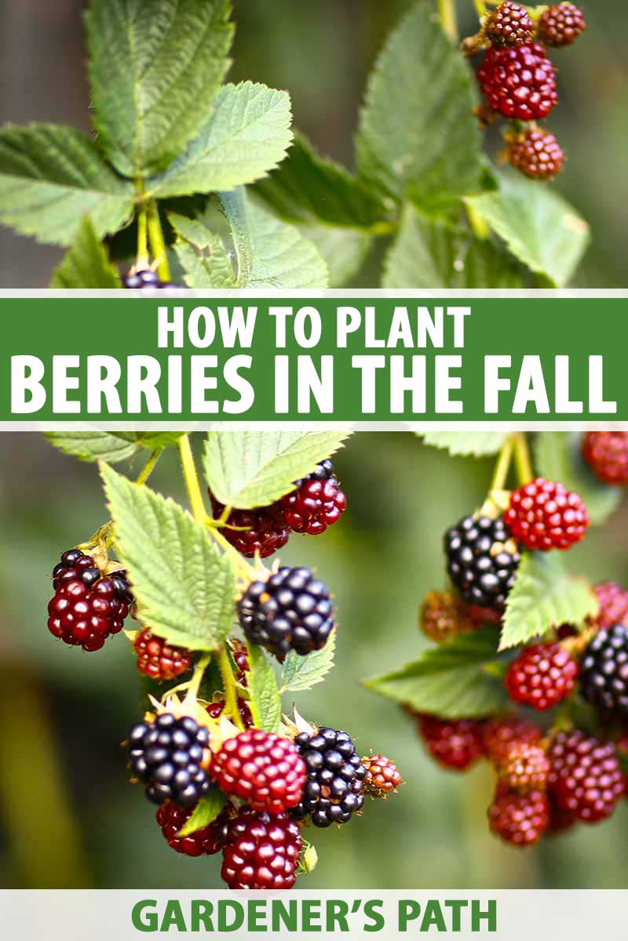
(1) Tell me how long the ripe black blackberry near [330, 777] is, end to end.
Solution: Estimated 2.2 centimetres.
(2) Figure out the length of the green leaf near [171, 565].
Solution: That's around 4.8 centimetres.
(3) Teleop here, how wide is the unripe red blackberry near [86, 601] so I can set the jaws?
Solution: 2.0 centimetres, roughly.
(4) Guess how far the cluster of blackberries near [253, 791] is from the lens.
Solution: Around 33.0 centimetres.
